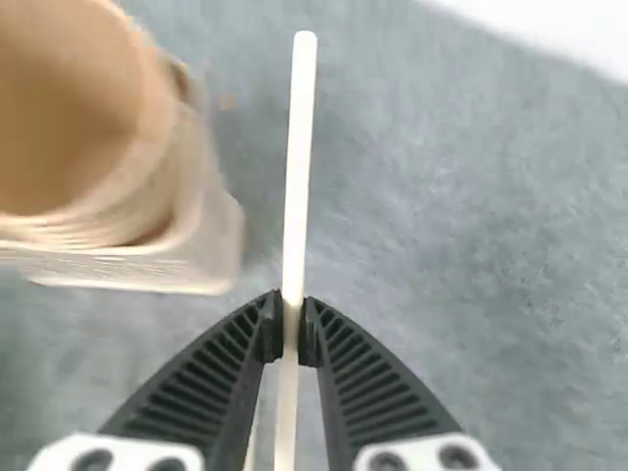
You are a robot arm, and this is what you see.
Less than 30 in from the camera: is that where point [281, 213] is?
yes

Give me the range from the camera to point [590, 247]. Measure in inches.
13.6 in

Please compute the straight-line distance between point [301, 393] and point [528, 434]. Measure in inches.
6.2 in

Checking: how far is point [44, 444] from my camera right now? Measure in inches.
11.8 in

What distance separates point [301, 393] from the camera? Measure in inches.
12.2 in

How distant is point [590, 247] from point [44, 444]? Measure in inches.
16.5 in

